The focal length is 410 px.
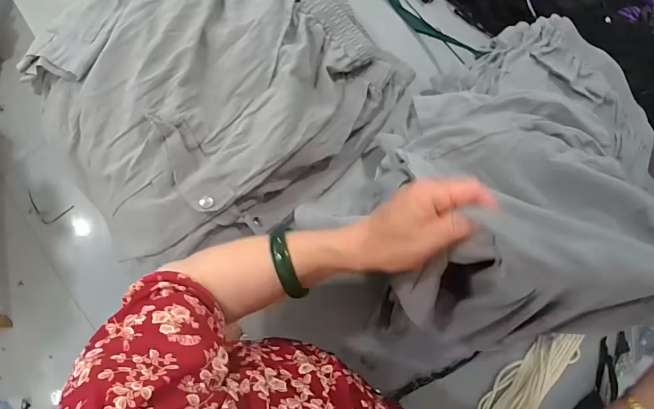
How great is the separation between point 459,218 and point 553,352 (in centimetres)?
49.9

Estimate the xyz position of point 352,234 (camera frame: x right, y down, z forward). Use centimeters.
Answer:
(2.0, 2.3, 31.6)

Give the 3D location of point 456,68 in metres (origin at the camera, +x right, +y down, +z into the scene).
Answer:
(0.216, -0.204, 0.604)

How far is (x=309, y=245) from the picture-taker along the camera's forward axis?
0.334 meters

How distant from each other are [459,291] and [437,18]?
1.665ft

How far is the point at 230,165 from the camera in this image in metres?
0.485

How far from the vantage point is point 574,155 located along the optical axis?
389mm

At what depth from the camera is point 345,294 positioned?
0.559 m

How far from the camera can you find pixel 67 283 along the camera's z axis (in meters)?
1.142

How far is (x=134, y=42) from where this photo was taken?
1.538 ft

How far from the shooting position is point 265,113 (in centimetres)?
50.3

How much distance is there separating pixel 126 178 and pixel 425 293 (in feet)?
1.247

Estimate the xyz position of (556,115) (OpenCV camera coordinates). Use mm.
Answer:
(279, -89, 420)

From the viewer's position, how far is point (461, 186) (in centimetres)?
28.7

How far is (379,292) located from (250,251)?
258 millimetres

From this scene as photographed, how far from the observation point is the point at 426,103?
0.535 meters
